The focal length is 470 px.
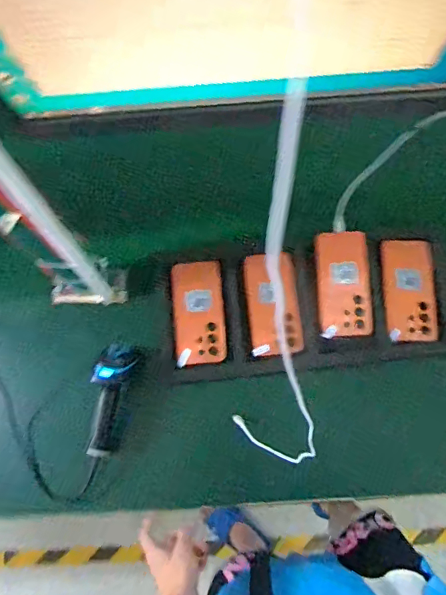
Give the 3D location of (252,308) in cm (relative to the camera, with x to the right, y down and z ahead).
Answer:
(5.1, 1.9, 80.8)

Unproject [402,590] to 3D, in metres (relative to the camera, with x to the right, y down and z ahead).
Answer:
(0.226, 0.369, 0.596)

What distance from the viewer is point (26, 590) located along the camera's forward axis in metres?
1.368

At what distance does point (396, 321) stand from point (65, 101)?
0.628 meters

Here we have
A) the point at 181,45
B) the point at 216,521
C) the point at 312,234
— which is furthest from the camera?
the point at 216,521

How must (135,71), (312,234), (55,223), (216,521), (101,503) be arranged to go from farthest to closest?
(216,521) > (312,234) > (101,503) > (55,223) > (135,71)

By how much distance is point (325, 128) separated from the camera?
29.70 inches

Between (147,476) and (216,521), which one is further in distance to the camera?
(216,521)

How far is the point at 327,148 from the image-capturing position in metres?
0.769

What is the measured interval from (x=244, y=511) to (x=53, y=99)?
4.231 ft

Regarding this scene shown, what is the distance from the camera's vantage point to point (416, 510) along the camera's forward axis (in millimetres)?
1280

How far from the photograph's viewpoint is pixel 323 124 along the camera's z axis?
749 millimetres

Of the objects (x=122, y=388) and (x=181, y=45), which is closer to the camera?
(x=181, y=45)

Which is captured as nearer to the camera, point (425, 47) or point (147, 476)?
point (425, 47)

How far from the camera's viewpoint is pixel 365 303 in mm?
788

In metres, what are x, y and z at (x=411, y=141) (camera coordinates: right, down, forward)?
(0.315, -0.261, 0.792)

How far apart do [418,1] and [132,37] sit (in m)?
0.178

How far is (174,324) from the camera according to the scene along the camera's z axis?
2.604ft

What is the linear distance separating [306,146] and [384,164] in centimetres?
15.0

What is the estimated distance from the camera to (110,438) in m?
0.735

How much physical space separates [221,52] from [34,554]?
151.9 centimetres

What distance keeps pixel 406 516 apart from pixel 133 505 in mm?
880

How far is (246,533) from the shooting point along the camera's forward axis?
1.351 meters
